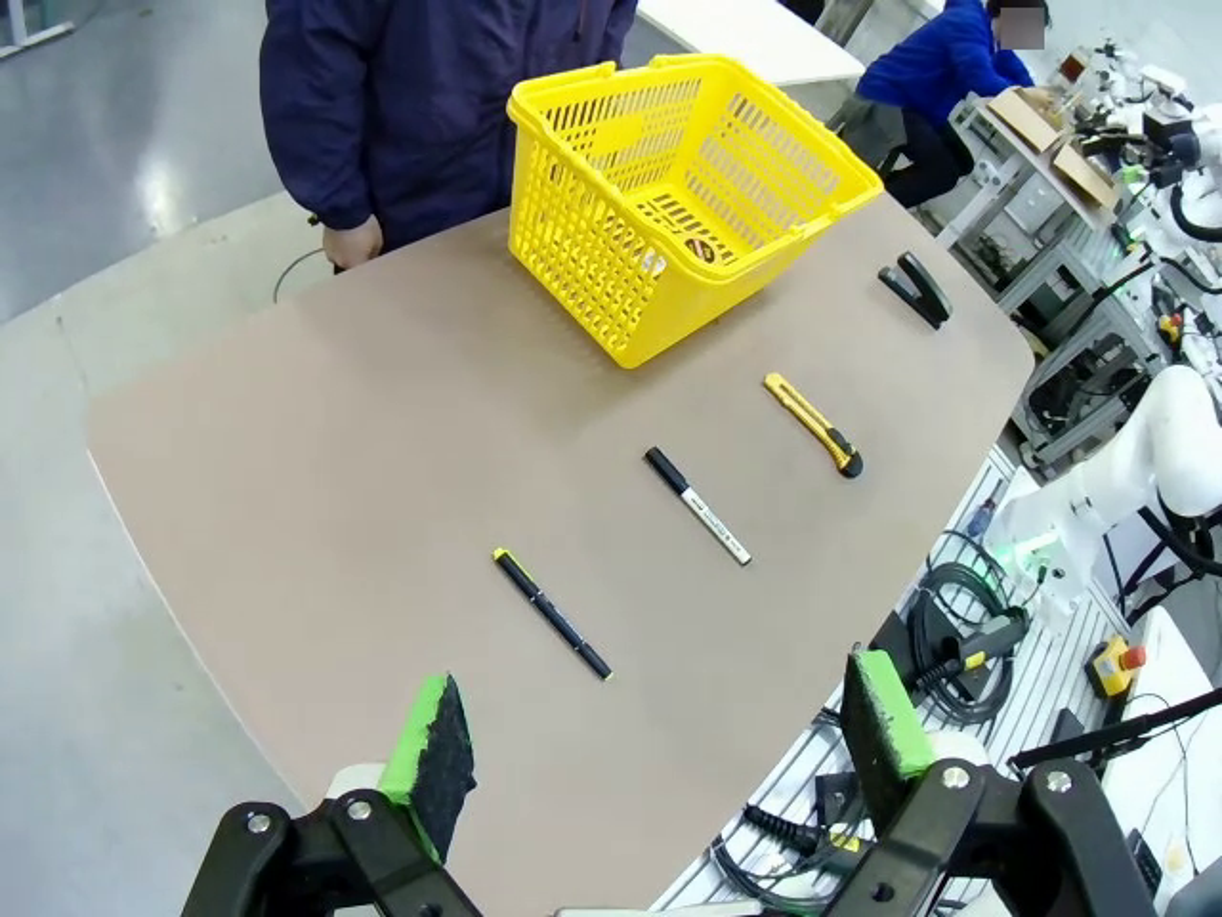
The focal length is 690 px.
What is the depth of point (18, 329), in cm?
128.6
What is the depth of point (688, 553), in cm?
60.5
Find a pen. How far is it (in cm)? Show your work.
Pixel: (550, 614)
Edge pixels: (495, 550), (606, 676)
Span in pixels = sqrt((606 - 495)**2 + (676 - 550)**2) = 168 px
True span ~ 13.2 cm
Depth = focal length * true span / span in pixels = 690 * 13.2 / 168 = 54.2 cm
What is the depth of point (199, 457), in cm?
49.0
